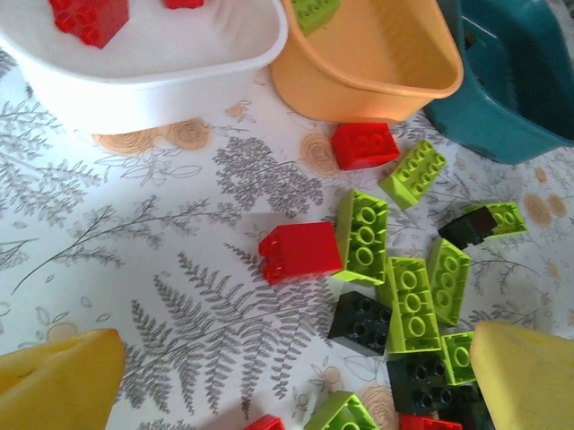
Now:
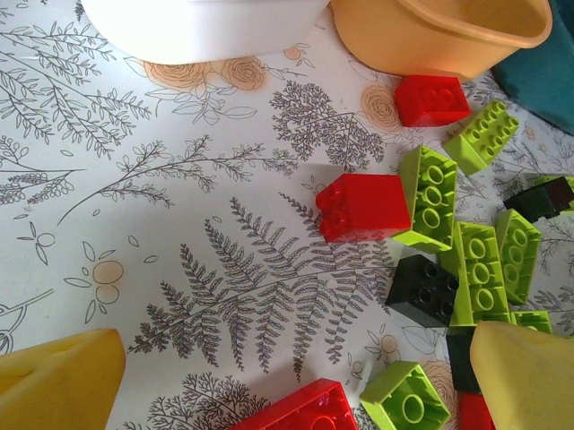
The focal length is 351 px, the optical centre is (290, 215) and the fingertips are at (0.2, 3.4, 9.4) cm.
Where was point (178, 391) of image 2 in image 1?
out of view
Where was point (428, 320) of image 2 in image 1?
[366, 350]
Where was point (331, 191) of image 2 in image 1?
[268, 241]
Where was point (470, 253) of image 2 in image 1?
[402, 284]
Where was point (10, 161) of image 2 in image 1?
out of view
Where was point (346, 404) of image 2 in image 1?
out of view
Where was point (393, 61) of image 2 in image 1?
[327, 112]
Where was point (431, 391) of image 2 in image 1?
[368, 418]
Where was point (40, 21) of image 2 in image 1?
out of view
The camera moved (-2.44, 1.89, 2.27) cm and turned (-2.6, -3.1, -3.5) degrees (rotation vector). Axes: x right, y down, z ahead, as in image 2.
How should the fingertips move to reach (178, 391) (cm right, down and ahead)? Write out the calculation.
In image 1: out of view, so can't triangulate
Estimated depth ≈ 15.8 cm
Right of the camera = (x - centre x) × depth / focal length = (178 - 290) × 15.8 / 351 = -5.0 cm
Down from the camera = (y - centre y) × depth / focal length = (391 - 215) × 15.8 / 351 = 7.9 cm
From the fingertips = (right, down, depth) - fingertips = (-5.0, 7.9, 15.8) - (0.2, 3.4, 9.4) = (-5.2, 4.5, 6.4) cm
Between the fingers? no
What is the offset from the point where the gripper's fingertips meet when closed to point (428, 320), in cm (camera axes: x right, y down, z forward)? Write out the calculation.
In image 1: (366, 350)
Lens distortion: small
Corrected for the turn = (366, 350) rotated by (2.6, 3.1, 3.5) degrees = (377, 338)
Shift in x = 377 - 428 = -51 px
Pixels from centre = 377 - 290 = 87 px
Depth = (focal length × move right - pixels from centre × move ahead) / shift = (351 × (-2.44) - 87 × 2.27) / (-51) = (-856.44 - 197.49) / (-51) = -1053.93 / (-51) = 20.7 cm
Right of the camera = (x - centre x) × depth / focal length = (428 - 290) × 20.7 / 351 = 8.1 cm
Down from the camera = (y - centre y) × depth / focal length = (320 - 215) × 20.7 / 351 = 6.2 cm
From the fingertips = (right, down, depth) - fingertips = (8.1, 6.2, 20.7) - (0.2, 3.4, 9.4) = (7.9, 2.8, 11.3) cm
Between the fingers? no
